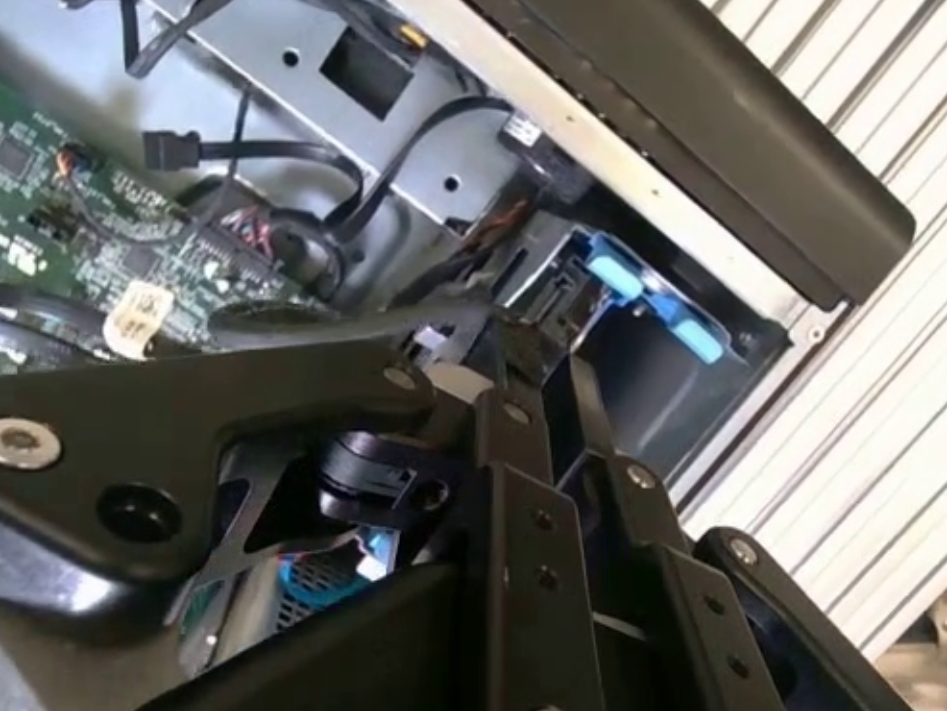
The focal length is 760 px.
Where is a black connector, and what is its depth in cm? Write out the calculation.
Position in the image: (166, 150)
Endpoints: (145, 150), (200, 150)
Apparent size = 200 - 145 = 55 px
True size ≈ 1.9 cm
Distance from the camera = focal length * true size / apparent size = 760 * 1.9 / 55 = 26.3 cm
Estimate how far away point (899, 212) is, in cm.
20.2
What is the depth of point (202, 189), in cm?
31.5
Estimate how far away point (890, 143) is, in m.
0.36
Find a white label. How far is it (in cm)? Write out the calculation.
Position in the image: (135, 319)
Endpoints: (115, 305), (158, 331)
Apparent size = sqrt((158 - 115)^2 + (331 - 305)^2) = 50 px
True size ≈ 1.4 cm
Distance from the camera = focal length * true size / apparent size = 760 * 1.4 / 50 = 21.3 cm
